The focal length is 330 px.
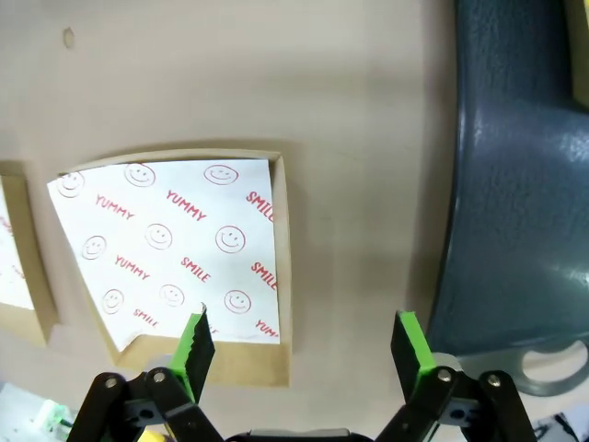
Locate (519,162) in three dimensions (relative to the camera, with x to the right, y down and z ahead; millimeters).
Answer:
(133, -40, 164)

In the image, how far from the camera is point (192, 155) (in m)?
0.17

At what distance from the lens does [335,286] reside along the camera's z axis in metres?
0.20

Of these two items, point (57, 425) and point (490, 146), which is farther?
point (57, 425)

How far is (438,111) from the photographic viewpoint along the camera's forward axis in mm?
164

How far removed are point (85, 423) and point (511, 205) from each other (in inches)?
8.92

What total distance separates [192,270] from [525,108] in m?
0.23

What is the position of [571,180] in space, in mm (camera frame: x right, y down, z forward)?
(182, -32, 164)

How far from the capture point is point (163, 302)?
21.4cm

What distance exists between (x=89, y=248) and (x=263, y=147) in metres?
0.12

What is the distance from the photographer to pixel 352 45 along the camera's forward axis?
154mm

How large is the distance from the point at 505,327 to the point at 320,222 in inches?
6.34

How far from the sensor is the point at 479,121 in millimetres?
158

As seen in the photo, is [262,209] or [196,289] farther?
[196,289]

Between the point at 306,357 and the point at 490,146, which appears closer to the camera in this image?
the point at 490,146

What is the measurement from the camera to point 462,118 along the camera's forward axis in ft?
0.52

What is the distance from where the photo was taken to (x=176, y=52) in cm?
15.9

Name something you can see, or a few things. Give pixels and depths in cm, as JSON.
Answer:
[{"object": "printed sheet", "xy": [166, 239], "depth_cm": 19.4}]
